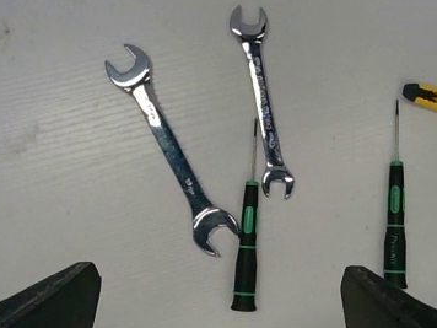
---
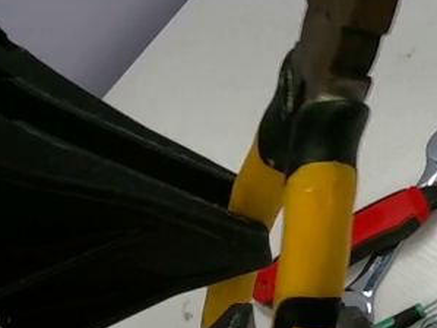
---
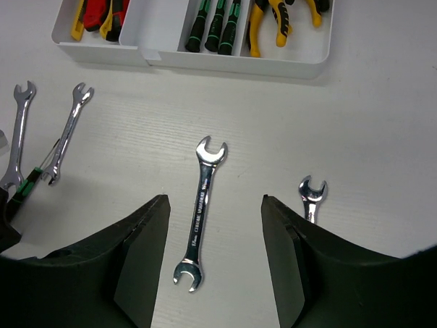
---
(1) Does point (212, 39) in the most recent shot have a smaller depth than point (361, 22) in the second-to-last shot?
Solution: No.
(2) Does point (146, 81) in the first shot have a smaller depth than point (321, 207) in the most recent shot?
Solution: No.
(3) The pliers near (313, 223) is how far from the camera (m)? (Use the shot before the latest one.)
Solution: 0.111
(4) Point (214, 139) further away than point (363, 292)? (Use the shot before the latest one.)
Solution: Yes.
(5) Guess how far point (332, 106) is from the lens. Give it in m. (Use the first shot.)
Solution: 0.374
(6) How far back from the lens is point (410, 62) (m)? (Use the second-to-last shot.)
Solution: 0.459
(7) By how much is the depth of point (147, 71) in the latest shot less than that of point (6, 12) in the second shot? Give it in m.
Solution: 0.220
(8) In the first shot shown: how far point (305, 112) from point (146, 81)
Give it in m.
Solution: 0.122
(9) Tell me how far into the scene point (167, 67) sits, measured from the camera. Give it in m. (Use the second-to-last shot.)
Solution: 0.620
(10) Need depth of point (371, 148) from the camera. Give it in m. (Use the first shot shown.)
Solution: 0.371
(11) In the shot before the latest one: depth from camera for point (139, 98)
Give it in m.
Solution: 0.619
